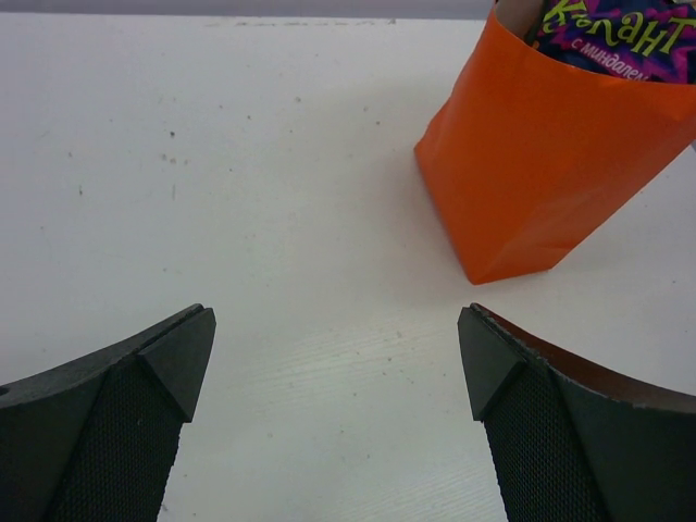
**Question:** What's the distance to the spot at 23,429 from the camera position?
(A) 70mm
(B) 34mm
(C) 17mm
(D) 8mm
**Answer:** A

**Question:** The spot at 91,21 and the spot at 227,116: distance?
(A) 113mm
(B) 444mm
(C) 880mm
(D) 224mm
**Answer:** D

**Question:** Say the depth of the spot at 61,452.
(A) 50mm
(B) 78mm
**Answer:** B

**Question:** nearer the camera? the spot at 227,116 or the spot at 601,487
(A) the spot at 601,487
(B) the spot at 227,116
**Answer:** A

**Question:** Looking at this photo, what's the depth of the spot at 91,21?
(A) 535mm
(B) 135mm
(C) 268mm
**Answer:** A

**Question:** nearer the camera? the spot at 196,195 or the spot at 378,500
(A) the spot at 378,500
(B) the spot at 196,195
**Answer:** A

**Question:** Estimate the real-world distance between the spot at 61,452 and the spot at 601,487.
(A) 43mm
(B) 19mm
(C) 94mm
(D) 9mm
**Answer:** C

